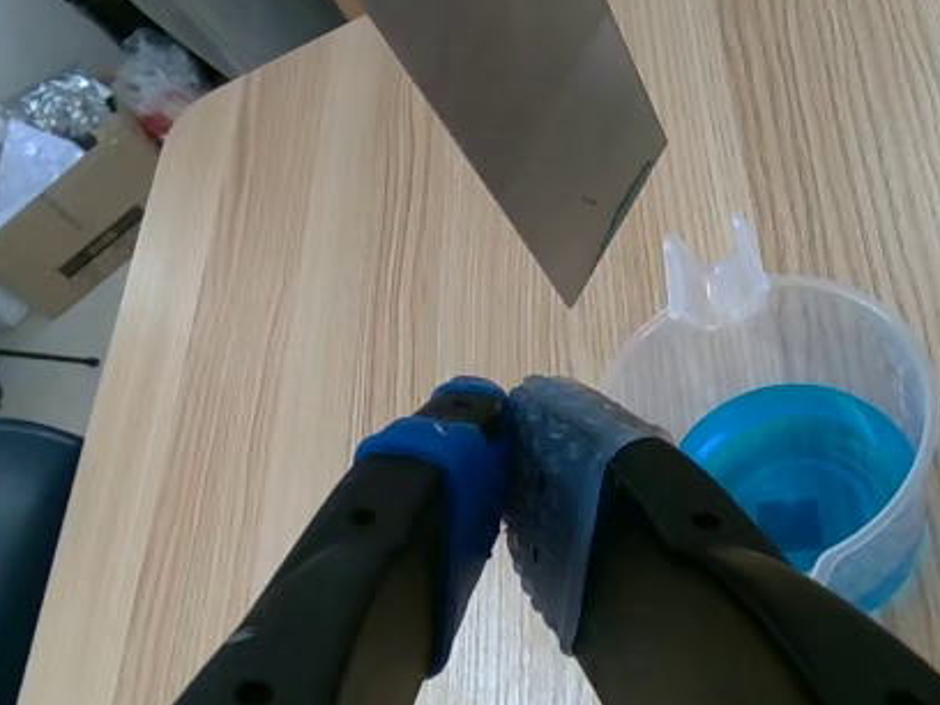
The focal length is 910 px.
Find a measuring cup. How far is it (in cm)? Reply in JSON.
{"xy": [789, 381], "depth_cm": 29.6}
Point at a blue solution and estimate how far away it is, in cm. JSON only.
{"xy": [805, 455], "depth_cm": 30.1}
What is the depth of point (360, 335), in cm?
47.4
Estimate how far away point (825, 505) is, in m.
0.30
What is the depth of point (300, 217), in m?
0.55
